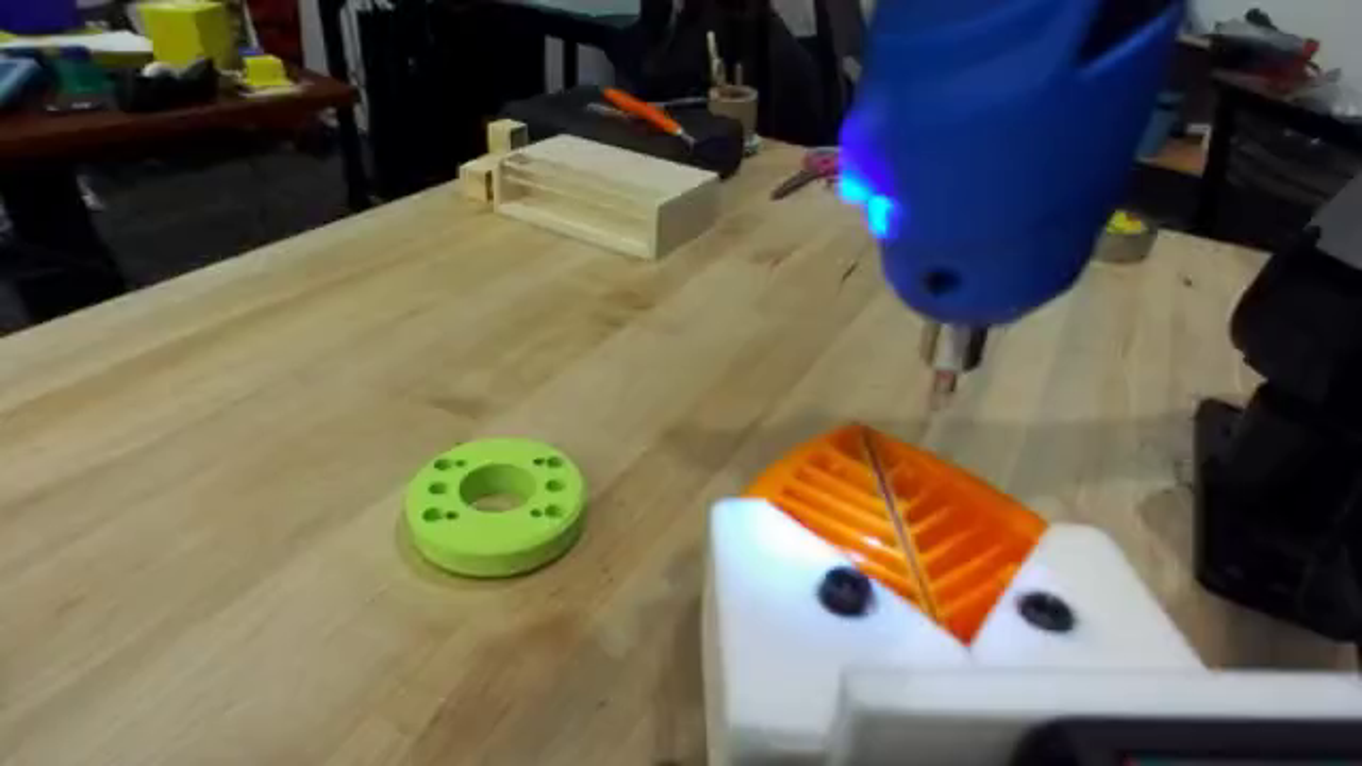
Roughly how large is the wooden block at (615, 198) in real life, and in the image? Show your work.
Real size ≈ 21.0 cm
Edges: (500, 168), (712, 224)
Apparent size = √((712 - 500)² + (224 - 168)²) = 219 px
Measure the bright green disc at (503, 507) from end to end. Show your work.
Real size ≈ 8.5 cm
Edges: (405, 507), (584, 507)
Apparent size = 584 - 405 = 179 px
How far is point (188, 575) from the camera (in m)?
0.35
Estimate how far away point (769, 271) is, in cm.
67.7
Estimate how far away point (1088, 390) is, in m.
0.55
